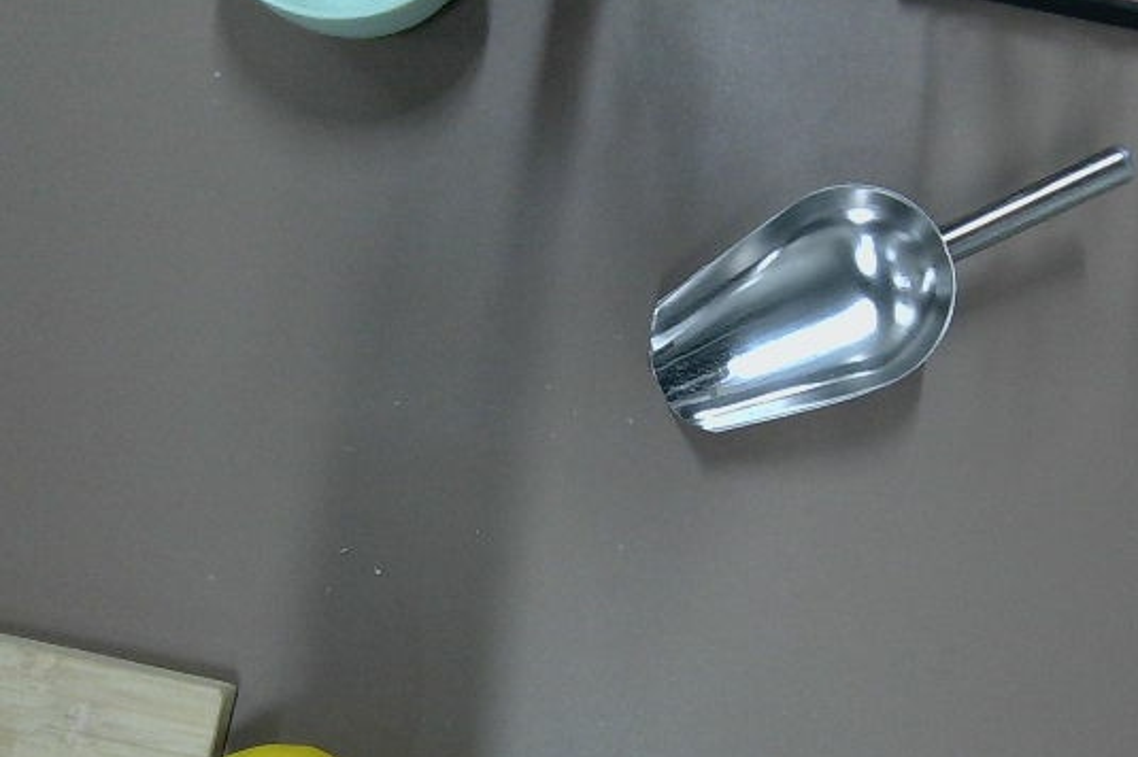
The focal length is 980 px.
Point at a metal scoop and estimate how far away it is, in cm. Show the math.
Location: (830, 303)
Endpoints: (659, 384), (1125, 151)
Size in the image = √((1125 − 659)² + (384 − 151)²) = 521 px
Physical size ≈ 24.1 cm
Distance = focal length × physical size ÷ size in the image = 980 × 24.1 ÷ 521 = 45.3 cm
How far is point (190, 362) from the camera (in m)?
0.48
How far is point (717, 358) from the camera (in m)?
0.48
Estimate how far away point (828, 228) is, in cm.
47.2
